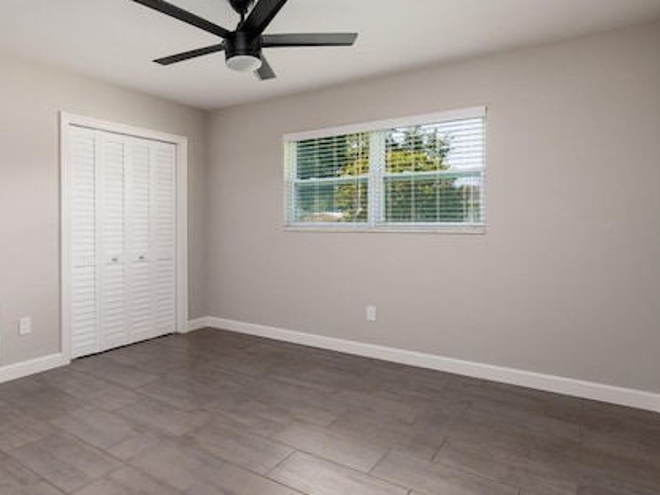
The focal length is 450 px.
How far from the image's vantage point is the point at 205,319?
5199mm

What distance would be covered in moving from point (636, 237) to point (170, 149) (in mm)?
4118

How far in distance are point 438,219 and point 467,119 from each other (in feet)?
2.72

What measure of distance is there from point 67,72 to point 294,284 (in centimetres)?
285

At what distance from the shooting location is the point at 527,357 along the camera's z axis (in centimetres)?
360

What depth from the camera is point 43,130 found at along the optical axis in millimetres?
3463

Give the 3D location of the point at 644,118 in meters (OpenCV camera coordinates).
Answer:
(2.01, -0.85, 3.18)

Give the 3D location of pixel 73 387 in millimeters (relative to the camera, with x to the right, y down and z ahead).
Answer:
(-1913, 1044, 3210)

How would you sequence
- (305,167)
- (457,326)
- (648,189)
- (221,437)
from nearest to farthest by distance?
(221,437), (648,189), (457,326), (305,167)

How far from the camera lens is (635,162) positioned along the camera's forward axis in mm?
3223

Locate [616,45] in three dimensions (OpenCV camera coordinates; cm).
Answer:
(188, -136, 323)

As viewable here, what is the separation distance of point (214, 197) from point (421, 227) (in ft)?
7.93

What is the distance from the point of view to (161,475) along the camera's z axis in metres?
2.17

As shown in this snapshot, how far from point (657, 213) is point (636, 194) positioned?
0.16 m

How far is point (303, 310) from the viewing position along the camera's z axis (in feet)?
15.0

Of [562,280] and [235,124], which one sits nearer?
[562,280]

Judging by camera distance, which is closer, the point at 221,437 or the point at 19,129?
the point at 221,437

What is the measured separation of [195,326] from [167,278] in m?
0.68

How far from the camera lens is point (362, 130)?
13.7 feet

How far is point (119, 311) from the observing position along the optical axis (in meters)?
4.23

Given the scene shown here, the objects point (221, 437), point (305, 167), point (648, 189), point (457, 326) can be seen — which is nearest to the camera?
point (221, 437)

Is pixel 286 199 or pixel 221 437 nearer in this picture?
pixel 221 437

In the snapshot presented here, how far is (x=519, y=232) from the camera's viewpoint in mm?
3593
